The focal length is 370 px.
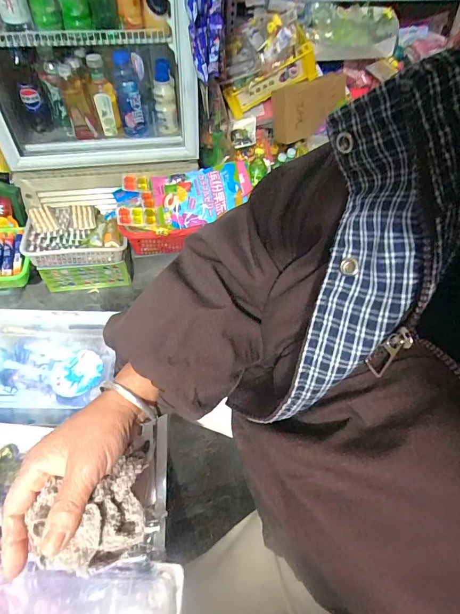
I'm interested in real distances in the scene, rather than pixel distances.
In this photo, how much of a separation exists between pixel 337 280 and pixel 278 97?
1.086 meters

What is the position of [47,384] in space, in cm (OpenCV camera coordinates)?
(-21.1, 8.9, 43.0)

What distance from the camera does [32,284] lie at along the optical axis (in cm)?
110.2

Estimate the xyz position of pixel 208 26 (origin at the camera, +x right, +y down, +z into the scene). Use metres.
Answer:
(-0.046, -0.613, 0.816)

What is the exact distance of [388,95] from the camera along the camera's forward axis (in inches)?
6.58

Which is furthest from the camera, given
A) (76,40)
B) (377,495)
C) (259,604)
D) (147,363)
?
(76,40)

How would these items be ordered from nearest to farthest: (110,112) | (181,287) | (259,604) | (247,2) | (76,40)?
1. (181,287)
2. (259,604)
3. (76,40)
4. (110,112)
5. (247,2)

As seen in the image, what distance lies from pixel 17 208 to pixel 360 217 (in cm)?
110.7

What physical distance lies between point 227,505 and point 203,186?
80.6 cm

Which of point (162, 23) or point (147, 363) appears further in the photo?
point (162, 23)

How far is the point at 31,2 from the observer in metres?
0.820

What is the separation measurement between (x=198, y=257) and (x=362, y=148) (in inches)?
8.09

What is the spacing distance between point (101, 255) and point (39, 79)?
0.463m

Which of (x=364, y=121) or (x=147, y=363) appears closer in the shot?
(x=364, y=121)

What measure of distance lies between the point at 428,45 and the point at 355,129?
137.7 centimetres

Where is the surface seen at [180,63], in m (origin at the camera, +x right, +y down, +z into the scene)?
(-0.121, -0.593, 0.908)

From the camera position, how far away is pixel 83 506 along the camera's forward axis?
0.263 metres

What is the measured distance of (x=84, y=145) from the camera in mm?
1002

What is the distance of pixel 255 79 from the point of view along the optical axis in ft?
3.621

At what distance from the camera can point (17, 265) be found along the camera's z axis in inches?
40.04

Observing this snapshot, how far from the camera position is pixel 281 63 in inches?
42.92

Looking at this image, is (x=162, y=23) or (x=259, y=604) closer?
(x=259, y=604)

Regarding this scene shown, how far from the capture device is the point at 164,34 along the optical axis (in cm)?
90.0
